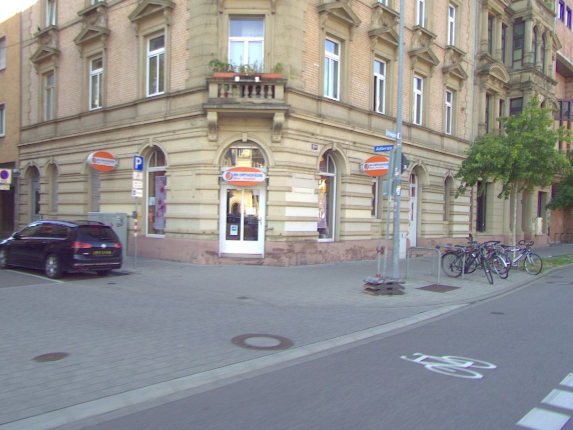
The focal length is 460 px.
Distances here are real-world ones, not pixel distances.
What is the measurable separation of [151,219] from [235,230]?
354 cm

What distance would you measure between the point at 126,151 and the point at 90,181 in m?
2.81

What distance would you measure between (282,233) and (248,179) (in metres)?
1.92

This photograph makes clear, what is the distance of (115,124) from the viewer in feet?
52.6

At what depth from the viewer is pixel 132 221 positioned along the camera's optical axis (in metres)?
15.8

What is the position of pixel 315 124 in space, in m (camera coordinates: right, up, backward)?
(0.90, 2.81, -15.28)

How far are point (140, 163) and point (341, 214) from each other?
735 cm

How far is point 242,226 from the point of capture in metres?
17.4

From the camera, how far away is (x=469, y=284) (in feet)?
39.4

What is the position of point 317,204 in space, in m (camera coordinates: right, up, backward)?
(0.96, 0.32, -15.45)

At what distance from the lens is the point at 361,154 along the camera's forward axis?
56.5ft

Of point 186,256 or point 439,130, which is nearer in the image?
point 186,256

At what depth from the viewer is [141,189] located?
15816mm

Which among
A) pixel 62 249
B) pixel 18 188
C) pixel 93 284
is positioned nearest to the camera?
pixel 93 284

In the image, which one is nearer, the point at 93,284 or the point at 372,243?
the point at 93,284

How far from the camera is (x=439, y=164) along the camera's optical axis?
21.7 m

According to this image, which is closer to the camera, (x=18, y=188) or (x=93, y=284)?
(x=93, y=284)

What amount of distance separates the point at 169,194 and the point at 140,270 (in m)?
3.23

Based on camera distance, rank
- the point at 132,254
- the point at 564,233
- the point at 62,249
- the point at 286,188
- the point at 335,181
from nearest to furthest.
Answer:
1. the point at 62,249
2. the point at 286,188
3. the point at 132,254
4. the point at 335,181
5. the point at 564,233

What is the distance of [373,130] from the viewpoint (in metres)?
17.5

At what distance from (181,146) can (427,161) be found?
36.8ft

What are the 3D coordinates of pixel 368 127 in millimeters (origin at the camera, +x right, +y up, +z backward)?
(2840, 2990, -17175)

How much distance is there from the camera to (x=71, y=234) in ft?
35.4
